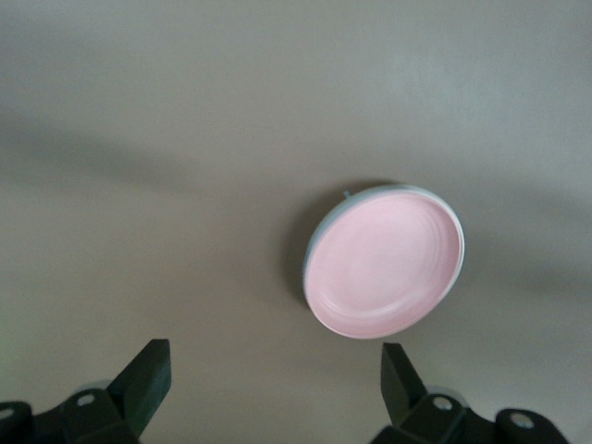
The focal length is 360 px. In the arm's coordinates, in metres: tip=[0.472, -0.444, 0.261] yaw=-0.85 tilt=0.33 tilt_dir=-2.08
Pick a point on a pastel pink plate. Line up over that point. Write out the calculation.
Pastel pink plate: pixel (385, 254)
Going straight down, the gripper lands at: (262, 193)
Offset right in the picture ≈ 0.143 m
Offset up in the picture ≈ -0.080 m
Picture right, in the arm's axes = (cos(yaw), sin(yaw)) = (cos(-0.85), sin(-0.85)) = (0.660, -0.751)
Picture up, in the arm's axes = (-sin(yaw), cos(yaw)) = (0.751, 0.660)
Move = offset right × picture right + offset up × picture up = 0.143 × (0.660, -0.751) + (-0.080) × (0.751, 0.660) = (0.034, -0.160) m
New position = tip + move = (0.472, -0.444) + (0.034, -0.160) = (0.506, -0.604) m
Length of the move = √(0.034² + (-0.160)²) = 0.164 m
Lined up before the move (within 0.02 m)? 0.164 ≥ 0.02, so no
